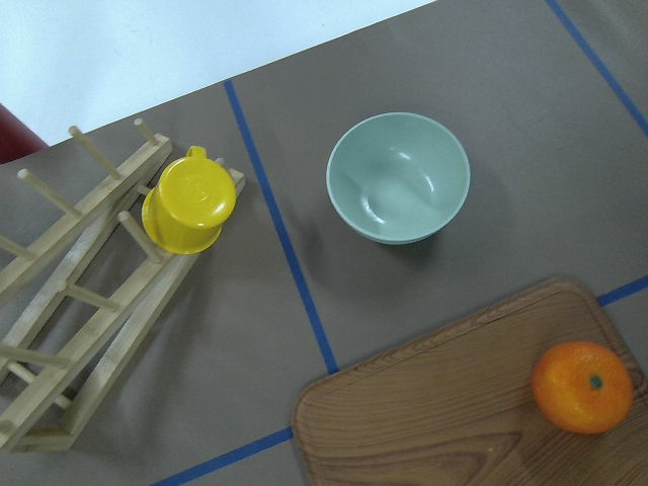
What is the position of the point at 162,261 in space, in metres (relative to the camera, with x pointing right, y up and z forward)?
(-0.152, -0.015, 0.442)

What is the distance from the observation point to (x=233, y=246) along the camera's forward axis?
0.500m

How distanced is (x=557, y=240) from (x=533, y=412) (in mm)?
170

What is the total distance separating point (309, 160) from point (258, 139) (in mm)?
67

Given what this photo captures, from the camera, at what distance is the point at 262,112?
55.7cm

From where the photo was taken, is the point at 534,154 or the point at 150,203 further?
the point at 534,154

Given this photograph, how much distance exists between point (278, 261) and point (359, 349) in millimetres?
123

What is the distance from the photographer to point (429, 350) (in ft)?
1.423

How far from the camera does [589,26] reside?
55.8 cm

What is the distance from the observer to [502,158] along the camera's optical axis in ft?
1.665

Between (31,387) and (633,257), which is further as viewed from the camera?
(633,257)

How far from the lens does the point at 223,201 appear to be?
40.9cm

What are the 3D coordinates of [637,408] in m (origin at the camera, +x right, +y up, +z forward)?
(0.270, -0.140, 0.404)

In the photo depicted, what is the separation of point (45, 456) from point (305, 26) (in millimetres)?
751

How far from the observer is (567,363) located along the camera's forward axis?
1.230 ft

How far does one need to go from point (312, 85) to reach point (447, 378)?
1.193ft

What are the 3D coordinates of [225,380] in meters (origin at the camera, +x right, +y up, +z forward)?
(-0.095, -0.129, 0.451)

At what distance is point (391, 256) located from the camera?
0.481 meters

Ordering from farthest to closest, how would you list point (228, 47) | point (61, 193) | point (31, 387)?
1. point (228, 47)
2. point (61, 193)
3. point (31, 387)

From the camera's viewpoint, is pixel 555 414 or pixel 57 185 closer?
pixel 555 414

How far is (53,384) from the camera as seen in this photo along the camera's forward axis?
0.374 m

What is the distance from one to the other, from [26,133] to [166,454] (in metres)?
0.478

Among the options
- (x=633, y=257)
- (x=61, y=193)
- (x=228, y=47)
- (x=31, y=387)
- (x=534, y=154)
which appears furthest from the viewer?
(x=228, y=47)
